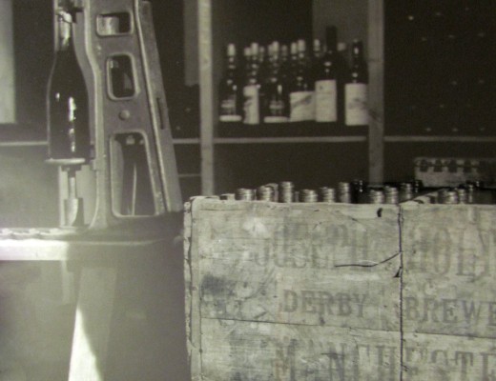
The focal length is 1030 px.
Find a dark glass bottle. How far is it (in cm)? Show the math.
Pixel: (67, 102)
Edge pixels: (63, 12), (69, 163)
Size in pixels = sqrt((69 - 63)**2 + (163 - 12)**2) = 151 px
Actual size ~ 29.0 cm
Depth = focal length * actual size / size in pixels = 1030 * 29.0 / 151 = 197.8 cm
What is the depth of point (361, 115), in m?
2.14
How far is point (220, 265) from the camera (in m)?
1.48
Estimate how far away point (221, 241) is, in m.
1.48
